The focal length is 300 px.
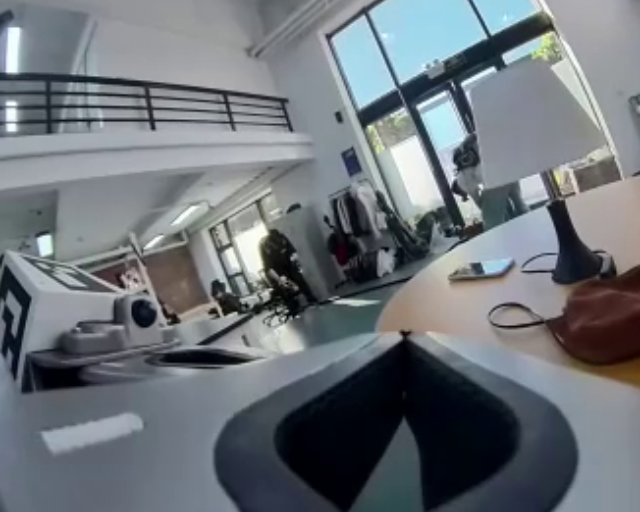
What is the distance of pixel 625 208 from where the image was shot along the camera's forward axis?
45.2 cm

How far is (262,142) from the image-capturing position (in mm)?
4423

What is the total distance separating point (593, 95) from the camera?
2169 millimetres

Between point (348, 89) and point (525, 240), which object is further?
point (348, 89)

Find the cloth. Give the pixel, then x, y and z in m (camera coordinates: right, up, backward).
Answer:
(629, 310), at (0.288, -0.074, -0.191)

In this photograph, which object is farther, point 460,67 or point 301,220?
point 301,220

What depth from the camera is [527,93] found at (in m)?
0.308

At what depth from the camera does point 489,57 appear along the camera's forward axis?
300.4 centimetres

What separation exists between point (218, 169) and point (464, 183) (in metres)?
3.270

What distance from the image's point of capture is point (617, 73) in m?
1.866

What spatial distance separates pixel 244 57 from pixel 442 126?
3.769m

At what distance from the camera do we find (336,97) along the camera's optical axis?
450.7 centimetres

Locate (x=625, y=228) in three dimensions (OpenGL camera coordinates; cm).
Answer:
(59.3, 2.1, -38.6)

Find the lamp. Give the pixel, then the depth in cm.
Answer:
(533, 126), 30.5 cm

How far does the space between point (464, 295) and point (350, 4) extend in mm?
5271

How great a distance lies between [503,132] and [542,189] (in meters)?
4.104

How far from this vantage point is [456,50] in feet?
10.748

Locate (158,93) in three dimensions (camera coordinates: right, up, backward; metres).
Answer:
(-2.361, 2.067, -3.665)

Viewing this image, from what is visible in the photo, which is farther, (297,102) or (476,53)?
(297,102)
